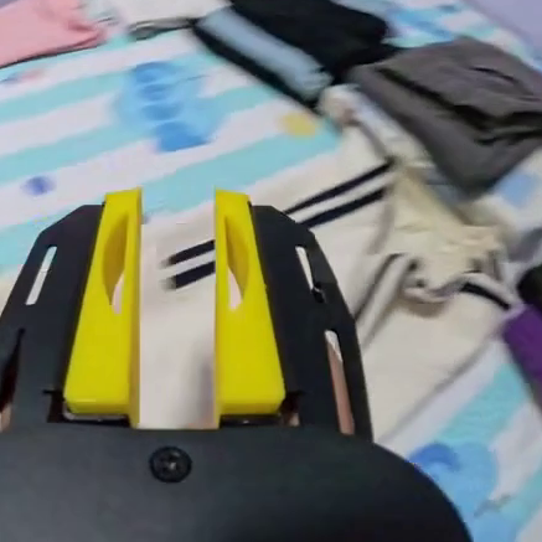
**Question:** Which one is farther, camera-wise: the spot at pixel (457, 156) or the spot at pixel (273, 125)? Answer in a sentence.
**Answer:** Comparing the spot at pixel (457, 156) with the spot at pixel (273, 125), the object at greater depth is the spot at pixel (273, 125).

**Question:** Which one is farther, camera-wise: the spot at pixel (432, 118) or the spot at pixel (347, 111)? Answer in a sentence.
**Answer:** Comparing the spot at pixel (432, 118) with the spot at pixel (347, 111), the object at greater depth is the spot at pixel (347, 111).

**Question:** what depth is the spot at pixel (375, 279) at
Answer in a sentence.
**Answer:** The spot at pixel (375, 279) sits 42 cm from the camera.

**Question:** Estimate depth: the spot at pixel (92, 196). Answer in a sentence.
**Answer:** Looking through the camera, the spot at pixel (92, 196) is about 41 cm away.

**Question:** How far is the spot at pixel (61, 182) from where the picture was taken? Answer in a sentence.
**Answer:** Relative to the camera, the spot at pixel (61, 182) sits at a depth of 40 cm.

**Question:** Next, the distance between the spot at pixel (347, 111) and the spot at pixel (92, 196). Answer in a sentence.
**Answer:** A straight line from the spot at pixel (347, 111) to the spot at pixel (92, 196) would be 40 cm long.

